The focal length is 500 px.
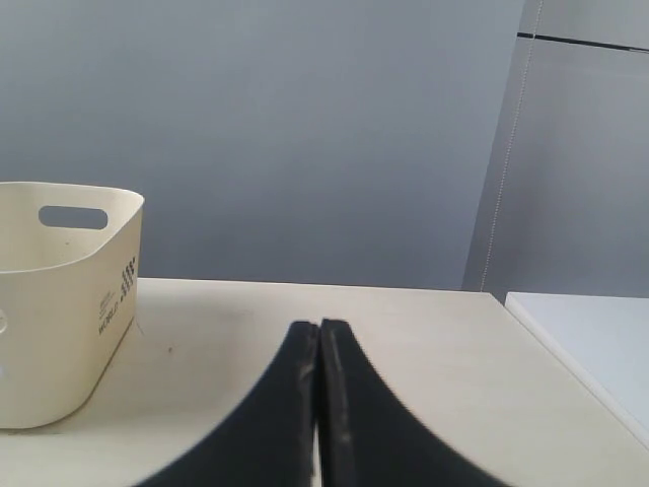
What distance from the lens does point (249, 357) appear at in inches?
21.33

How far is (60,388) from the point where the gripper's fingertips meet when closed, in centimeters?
37.7

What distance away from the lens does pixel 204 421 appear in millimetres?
444

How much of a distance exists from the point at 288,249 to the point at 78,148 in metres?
0.435

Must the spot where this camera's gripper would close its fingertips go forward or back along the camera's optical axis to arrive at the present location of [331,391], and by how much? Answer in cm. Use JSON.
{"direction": "back", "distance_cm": 3.3}

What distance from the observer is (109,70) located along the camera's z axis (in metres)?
0.888

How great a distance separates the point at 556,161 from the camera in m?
1.138

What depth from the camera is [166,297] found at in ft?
2.134

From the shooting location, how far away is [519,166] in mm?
1130

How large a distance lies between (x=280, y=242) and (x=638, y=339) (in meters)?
0.628

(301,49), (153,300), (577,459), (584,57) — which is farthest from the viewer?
(584,57)

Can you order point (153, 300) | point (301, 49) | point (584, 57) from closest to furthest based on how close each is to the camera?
point (153, 300), point (301, 49), point (584, 57)

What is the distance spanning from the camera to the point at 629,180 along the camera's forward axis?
1.183 meters

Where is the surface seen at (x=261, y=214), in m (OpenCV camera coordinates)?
(-0.125, -0.020, 0.999)

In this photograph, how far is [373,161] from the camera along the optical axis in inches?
39.37

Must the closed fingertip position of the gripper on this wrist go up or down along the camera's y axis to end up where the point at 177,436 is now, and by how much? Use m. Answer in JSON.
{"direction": "down", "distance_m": 0.146}

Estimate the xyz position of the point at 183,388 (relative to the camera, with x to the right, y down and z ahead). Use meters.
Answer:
(-0.135, 0.157, 0.483)

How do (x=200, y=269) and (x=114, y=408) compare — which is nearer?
(x=114, y=408)

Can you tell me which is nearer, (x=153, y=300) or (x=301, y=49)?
(x=153, y=300)

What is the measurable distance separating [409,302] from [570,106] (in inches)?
26.85

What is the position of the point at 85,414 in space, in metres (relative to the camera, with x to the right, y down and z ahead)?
(-0.205, 0.164, 0.436)

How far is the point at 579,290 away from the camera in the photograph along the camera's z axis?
1.258 m

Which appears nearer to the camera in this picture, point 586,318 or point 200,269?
point 586,318

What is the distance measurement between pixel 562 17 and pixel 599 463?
92.3 cm

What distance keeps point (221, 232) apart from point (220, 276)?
3.74 inches

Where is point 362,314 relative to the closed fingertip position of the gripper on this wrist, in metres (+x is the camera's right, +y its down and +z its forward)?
(0.053, 0.087, 0.544)

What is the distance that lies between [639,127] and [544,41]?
1.034ft
